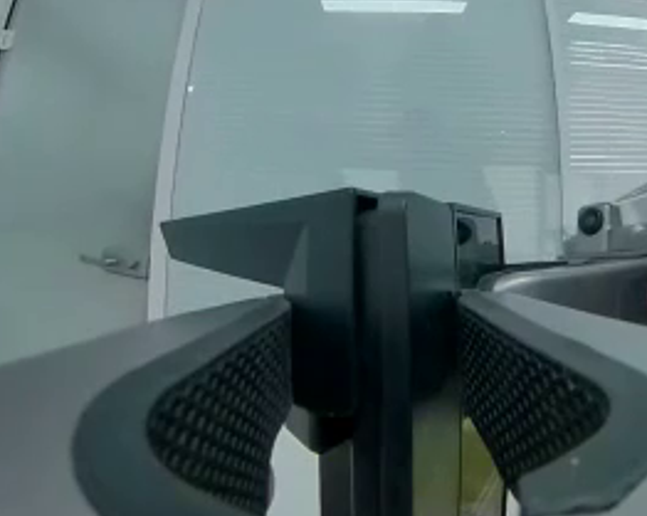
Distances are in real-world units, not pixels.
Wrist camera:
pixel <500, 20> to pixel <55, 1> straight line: 61.2 in.
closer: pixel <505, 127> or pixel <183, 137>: Pixel <505, 127>.
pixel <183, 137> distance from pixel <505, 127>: 34.8 in.
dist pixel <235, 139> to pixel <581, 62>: 39.6 in.
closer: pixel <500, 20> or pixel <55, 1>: Pixel <500, 20>.
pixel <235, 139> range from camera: 38.4 in.
